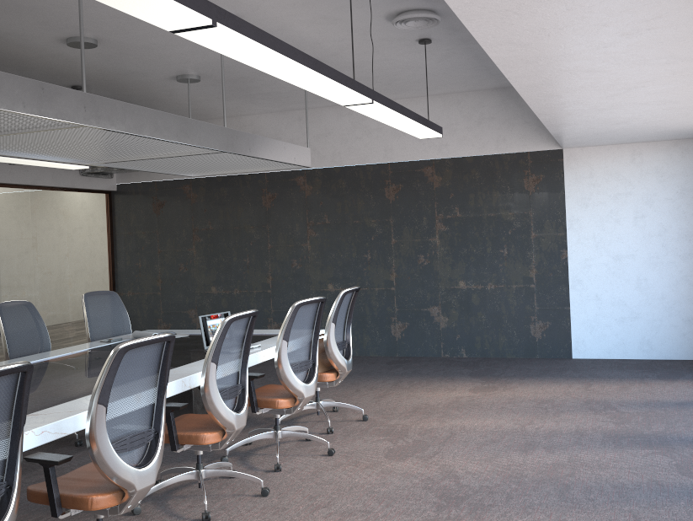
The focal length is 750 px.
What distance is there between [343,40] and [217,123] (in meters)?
4.35

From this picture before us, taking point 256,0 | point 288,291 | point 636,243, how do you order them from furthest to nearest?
1. point 288,291
2. point 636,243
3. point 256,0

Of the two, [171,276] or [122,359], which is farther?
[171,276]

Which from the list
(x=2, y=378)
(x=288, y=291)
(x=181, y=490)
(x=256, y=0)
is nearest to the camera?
(x=2, y=378)

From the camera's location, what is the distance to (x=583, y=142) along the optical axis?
8.33 meters

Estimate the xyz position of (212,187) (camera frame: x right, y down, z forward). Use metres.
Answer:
(-1.91, -1.04, 10.68)

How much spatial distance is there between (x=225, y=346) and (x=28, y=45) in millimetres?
3607

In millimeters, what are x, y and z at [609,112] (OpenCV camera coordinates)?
(2231, -1254, 6255)

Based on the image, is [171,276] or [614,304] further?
[171,276]

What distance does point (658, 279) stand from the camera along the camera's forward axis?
28.4 feet

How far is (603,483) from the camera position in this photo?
15.1ft

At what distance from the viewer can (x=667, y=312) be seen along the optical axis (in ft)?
28.3

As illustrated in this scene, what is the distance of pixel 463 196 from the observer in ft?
30.9

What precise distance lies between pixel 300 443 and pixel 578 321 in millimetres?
4503

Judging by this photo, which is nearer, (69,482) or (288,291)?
(69,482)

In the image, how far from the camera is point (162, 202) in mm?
10985

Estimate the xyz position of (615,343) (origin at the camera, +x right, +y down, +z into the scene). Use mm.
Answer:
(3196, 986, 8850)

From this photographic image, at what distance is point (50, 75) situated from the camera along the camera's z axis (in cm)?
757

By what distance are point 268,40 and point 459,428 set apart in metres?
3.75

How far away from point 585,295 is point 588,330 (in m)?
0.42

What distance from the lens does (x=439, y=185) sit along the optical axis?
951 centimetres

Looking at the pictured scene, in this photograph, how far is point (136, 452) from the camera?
11.9 feet

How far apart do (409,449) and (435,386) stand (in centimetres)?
228
